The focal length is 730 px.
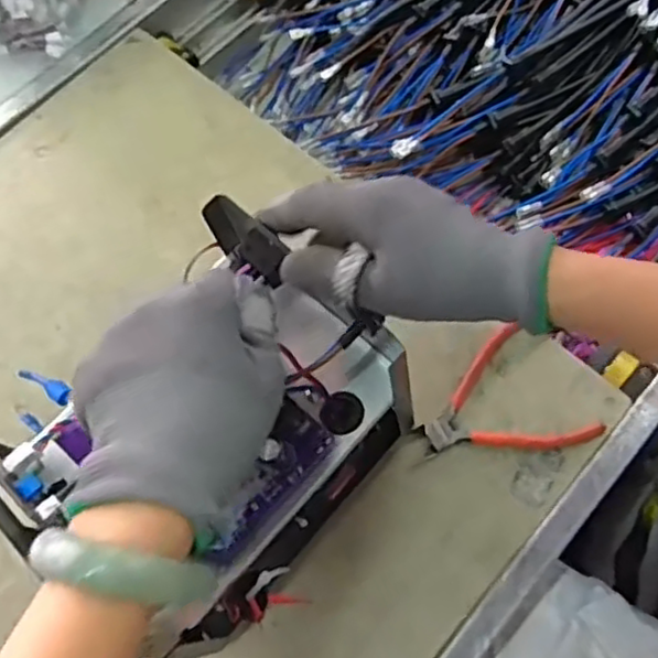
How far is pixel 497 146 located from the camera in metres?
0.69

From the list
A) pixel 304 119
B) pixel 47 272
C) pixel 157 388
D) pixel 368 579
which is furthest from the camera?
pixel 304 119

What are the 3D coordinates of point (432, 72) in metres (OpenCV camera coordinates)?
(0.107, -0.264, 0.735)

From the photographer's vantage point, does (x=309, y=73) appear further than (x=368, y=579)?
Yes

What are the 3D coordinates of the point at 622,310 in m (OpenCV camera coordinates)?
(0.146, -0.009, 0.348)

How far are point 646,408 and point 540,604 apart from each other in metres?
0.21

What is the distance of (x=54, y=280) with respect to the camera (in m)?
0.66

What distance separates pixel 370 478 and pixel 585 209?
1.060ft

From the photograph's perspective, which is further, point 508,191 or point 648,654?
point 508,191

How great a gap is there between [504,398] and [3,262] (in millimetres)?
447

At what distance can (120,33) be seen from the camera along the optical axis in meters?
0.75

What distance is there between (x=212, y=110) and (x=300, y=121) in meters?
0.10

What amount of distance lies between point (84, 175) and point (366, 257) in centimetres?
42.3

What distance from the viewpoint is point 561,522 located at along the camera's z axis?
51.7 cm

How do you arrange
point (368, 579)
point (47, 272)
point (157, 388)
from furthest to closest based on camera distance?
1. point (47, 272)
2. point (368, 579)
3. point (157, 388)

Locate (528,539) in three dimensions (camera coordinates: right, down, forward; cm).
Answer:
(14.6, 15.4, 52.3)

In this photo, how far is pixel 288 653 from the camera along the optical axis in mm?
535

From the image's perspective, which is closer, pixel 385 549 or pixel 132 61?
pixel 385 549

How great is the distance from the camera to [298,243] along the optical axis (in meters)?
0.43

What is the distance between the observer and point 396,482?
1.788ft

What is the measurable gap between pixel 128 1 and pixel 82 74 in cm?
9.7

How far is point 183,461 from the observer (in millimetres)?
301

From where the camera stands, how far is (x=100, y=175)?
2.284 feet
